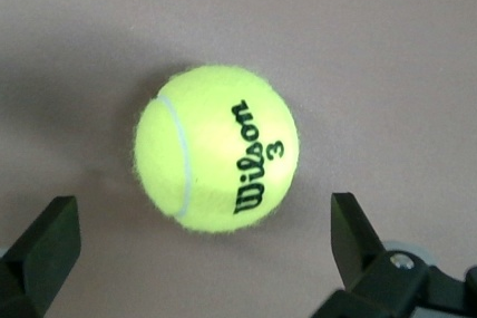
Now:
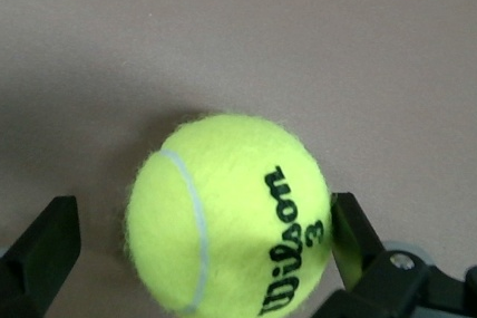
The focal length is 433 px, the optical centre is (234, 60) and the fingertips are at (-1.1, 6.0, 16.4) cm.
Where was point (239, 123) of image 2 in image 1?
[215, 70]
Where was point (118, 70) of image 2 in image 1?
[127, 34]
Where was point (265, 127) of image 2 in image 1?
[237, 72]
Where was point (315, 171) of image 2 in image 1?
[280, 105]
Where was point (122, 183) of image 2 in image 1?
[130, 125]
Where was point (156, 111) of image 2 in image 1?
[159, 67]
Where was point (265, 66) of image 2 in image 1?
[252, 28]
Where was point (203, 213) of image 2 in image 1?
[185, 137]
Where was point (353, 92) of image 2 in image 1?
[329, 49]
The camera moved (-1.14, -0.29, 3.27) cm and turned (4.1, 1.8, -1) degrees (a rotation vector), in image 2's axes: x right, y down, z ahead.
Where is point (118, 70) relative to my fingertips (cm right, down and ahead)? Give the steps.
Same point in image 1: (127, 34)
Lens distortion: small
Without the rotation = (127, 34) rotated by (-4.1, -1.8, 1) degrees = (113, 63)
Parallax in y = 63 − 70 = -7 px, too small to triangulate
Depth by eye ≈ 17.6 cm
Right of the camera = (x − centre x) × depth ÷ focal length = (118 − 234) × 17.6 ÷ 433 = -4.7 cm
Down from the camera = (y − centre y) × depth ÷ focal length = (70 − 60) × 17.6 ÷ 433 = 0.4 cm
Offset = (right, down, depth) − fingertips = (-4.7, 0.4, 17.6) − (-1.1, 6.0, 16.4) = (-3.6, -5.6, 1.2) cm
If I closed now, would that point be between the fingertips? no
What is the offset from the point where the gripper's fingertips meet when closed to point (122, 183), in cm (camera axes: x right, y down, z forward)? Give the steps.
Same point in image 1: (130, 125)
Lens distortion: small
Without the rotation = (130, 125) rotated by (-4.1, -1.8, 1) degrees = (113, 156)
Parallax in y = 156 − 183 = -27 px
Pixels from centre = 156 − 60 = 96 px
Depth = (focal length × move down − pixels from centre × move ahead) ÷ parallax = (433 × (-0.29) − 96 × 3.27) ÷ (-27) = (-125.57 − 313.92) ÷ (-27) = -439.49 ÷ (-27) = 16.3 cm
Right of the camera = (x − centre x) × depth ÷ focal length = (122 − 234) × 16.3 ÷ 433 = -4.2 cm
Down from the camera = (y − centre y) × depth ÷ focal length = (183 − 60) × 16.3 ÷ 433 = 4.6 cm
Offset = (right, down, depth) − fingertips = (-4.2, 4.6, 16.3) − (-1.1, 6.0, 16.4) = (-3.1, -1.4, -0.1) cm
If I closed now, would that point be between the fingertips? maybe
